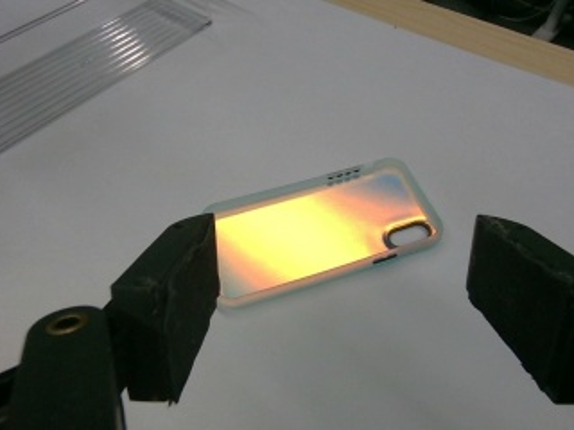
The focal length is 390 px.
1. depth of pixel (151, 190)
approximately 11.3 inches
2. Which has the larger depth value, pixel (235, 128) or pixel (533, 328)?
pixel (235, 128)
3. Along the viewing direction, how far away is pixel (217, 217)?
approximately 10.6 inches
4. how far away is pixel (531, 199) from the camera in this shot
approximately 10.0 inches
